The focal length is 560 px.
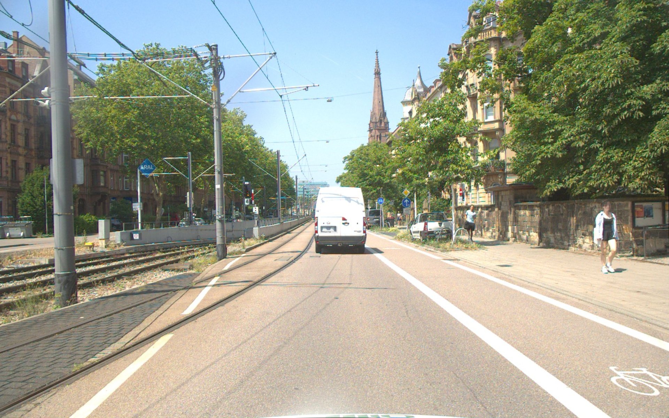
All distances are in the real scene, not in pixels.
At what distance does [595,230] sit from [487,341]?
834 centimetres

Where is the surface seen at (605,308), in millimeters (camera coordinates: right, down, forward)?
(4368, 1617, 9260)

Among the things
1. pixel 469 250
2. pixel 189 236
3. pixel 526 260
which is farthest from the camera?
pixel 189 236

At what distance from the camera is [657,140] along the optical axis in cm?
1530

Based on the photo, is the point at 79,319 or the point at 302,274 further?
the point at 302,274

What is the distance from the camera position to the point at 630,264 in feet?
49.7

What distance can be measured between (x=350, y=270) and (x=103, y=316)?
25.7 ft

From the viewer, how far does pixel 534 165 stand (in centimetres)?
2081

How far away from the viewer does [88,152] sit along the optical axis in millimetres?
75946

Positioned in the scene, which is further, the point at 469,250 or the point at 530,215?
the point at 530,215

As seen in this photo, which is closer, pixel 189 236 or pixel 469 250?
pixel 469 250

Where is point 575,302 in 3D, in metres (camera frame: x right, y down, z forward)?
(4.11, 1.62, 9.84)

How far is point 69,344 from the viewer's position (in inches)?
262

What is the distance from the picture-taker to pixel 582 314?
8.76m

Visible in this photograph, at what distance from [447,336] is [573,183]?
552 inches

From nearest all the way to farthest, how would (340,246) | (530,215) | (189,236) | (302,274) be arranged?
(302,274), (340,246), (530,215), (189,236)

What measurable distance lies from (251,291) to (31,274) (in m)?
12.0

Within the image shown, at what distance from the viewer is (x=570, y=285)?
12.0 m

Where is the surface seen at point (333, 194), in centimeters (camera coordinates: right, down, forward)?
(-25, -42, 2135)

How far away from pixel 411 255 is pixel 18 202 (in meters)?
46.2

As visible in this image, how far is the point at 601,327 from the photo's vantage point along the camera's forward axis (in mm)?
7637

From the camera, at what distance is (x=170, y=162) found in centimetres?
6080

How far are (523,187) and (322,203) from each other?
34.0ft
